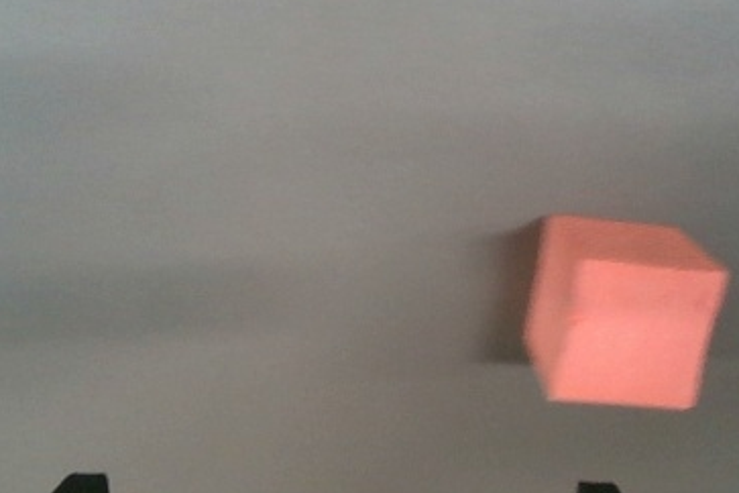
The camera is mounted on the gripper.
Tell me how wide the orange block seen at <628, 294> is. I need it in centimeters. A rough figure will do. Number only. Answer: 8
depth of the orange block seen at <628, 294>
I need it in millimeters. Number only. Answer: 309
